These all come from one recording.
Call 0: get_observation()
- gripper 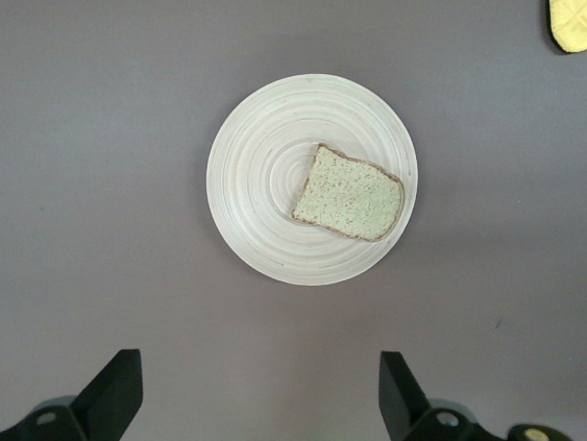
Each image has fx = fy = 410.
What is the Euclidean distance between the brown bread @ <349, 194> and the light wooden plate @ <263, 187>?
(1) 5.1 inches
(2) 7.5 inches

1

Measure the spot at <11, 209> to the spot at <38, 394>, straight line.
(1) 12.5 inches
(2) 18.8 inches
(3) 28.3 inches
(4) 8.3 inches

1

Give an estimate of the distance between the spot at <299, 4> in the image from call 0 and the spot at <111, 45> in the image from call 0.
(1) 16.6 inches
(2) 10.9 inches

2

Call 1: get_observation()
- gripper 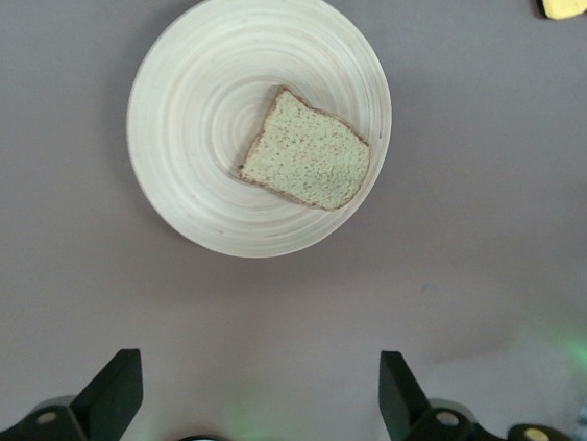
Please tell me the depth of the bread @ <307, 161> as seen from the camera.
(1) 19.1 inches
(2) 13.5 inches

1

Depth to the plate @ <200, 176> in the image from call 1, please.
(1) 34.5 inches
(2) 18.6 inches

2

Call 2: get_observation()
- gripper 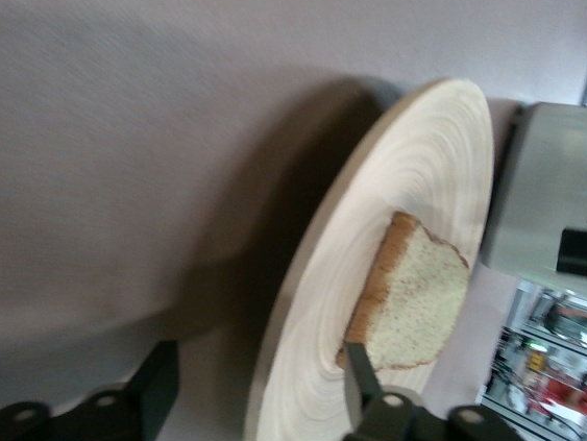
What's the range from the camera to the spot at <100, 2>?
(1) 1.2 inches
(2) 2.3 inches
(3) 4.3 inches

3

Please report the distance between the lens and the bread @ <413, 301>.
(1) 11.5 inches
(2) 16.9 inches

1

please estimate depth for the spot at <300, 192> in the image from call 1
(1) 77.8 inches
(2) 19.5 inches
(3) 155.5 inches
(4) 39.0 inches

2

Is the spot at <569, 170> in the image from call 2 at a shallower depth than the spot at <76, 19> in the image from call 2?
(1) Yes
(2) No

2

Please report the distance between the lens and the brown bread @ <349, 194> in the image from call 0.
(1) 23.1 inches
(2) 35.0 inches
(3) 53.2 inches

1

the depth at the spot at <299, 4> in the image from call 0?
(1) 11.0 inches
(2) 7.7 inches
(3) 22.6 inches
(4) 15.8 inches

3

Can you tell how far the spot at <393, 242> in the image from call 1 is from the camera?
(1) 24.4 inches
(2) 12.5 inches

1

